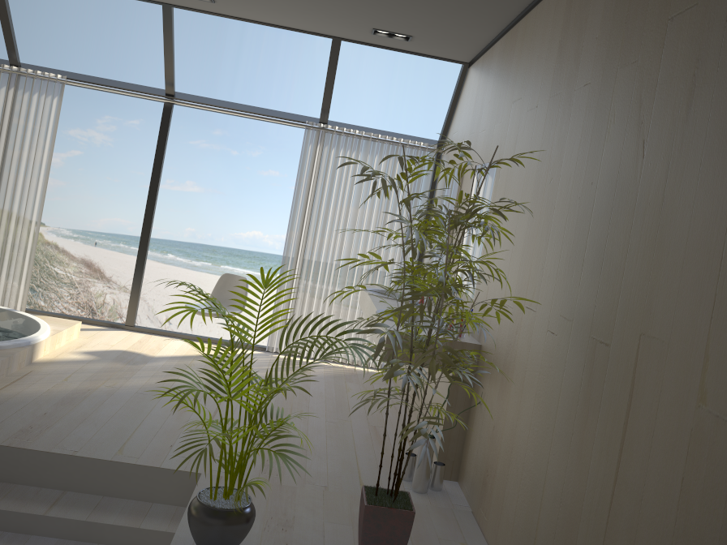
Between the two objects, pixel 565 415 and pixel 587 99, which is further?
pixel 587 99

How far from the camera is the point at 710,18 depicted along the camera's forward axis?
2008 millimetres

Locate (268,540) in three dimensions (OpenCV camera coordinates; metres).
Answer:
(-0.38, 1.09, 3.03)

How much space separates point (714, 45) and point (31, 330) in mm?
5129

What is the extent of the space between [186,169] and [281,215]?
2.38m

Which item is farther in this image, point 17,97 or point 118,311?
point 118,311

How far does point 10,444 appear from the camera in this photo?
3550mm

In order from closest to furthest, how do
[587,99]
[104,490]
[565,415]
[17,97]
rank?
1. [565,415]
2. [587,99]
3. [104,490]
4. [17,97]

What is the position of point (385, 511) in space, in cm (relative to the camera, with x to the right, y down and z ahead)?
(9, 93, 287)

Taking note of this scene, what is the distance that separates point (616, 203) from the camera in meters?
2.48

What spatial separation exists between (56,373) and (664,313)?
4.03 metres

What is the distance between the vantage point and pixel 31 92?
615 centimetres

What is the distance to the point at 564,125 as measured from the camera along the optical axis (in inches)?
125

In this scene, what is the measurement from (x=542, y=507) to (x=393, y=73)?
14653mm

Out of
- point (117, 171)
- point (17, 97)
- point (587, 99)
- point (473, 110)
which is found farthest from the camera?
point (117, 171)

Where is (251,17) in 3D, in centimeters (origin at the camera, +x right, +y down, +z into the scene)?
(-89, -201, 556)

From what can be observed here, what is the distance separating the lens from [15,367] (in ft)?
15.4

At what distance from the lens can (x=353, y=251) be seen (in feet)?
21.2

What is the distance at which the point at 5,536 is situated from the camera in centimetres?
325

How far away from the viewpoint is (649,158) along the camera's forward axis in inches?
89.5

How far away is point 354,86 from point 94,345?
39.0 feet

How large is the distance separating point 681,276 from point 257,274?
1516 cm

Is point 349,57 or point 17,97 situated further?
point 349,57
